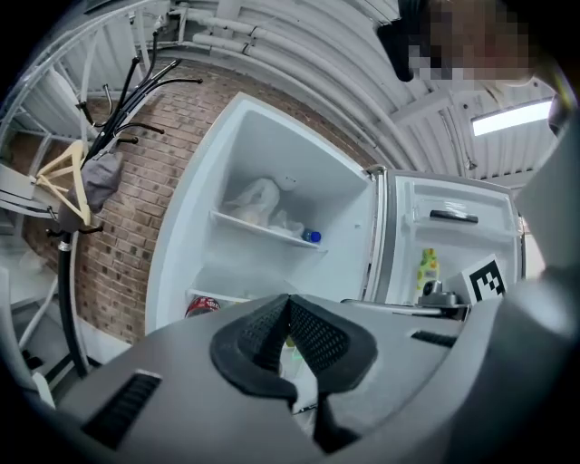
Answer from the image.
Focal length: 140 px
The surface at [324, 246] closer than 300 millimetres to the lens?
no

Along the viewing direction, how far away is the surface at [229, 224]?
approximately 598 millimetres

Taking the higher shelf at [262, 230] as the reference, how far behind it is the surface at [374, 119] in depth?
approximately 608 millimetres

